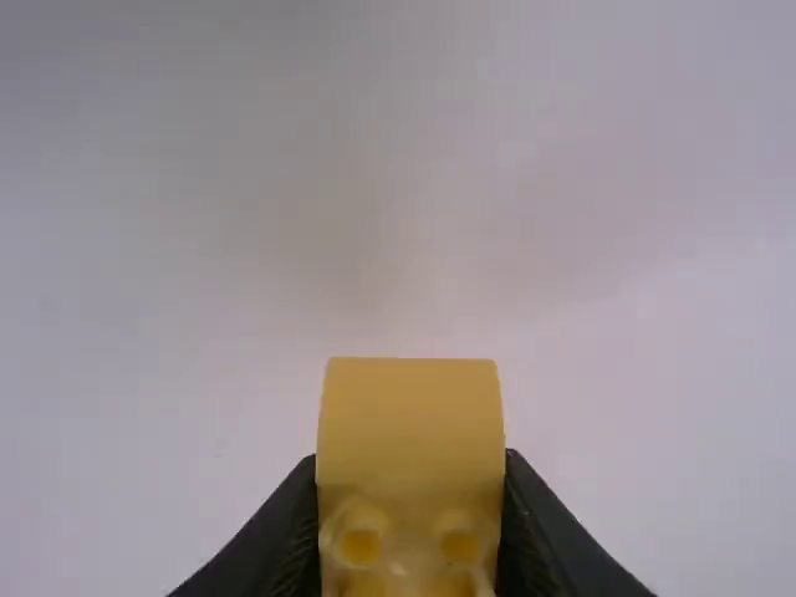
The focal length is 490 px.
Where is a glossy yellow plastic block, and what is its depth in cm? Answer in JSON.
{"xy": [411, 465], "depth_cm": 7.7}
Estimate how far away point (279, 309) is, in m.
0.145
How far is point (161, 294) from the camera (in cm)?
13.4
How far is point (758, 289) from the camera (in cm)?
19.4
